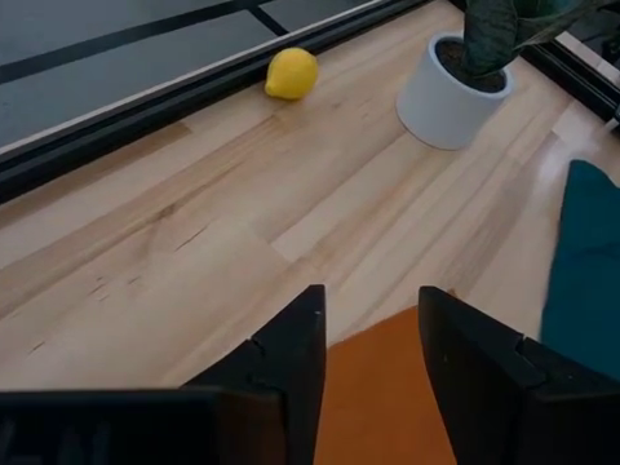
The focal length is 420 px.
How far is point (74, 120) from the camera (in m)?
0.303
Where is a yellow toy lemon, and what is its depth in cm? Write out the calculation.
Pixel: (295, 66)
Edges: (291, 48), (291, 98)
Apparent span = 98 - 48 = 50 px
True span ≈ 4.5 cm
Distance from the camera = focal length * true span / apparent span = 420 * 4.5 / 50 = 37.8 cm
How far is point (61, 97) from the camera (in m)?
1.324
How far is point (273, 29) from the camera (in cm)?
189.1
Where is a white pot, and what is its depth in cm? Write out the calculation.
Pixel: (443, 110)
Edges: (416, 71), (486, 119)
Apparent span = sqrt((486 - 416)^2 + (119 - 71)^2) = 85 px
True span ≈ 8.4 cm
Distance from the camera = focal length * true span / apparent span = 420 * 8.4 / 85 = 41.5 cm
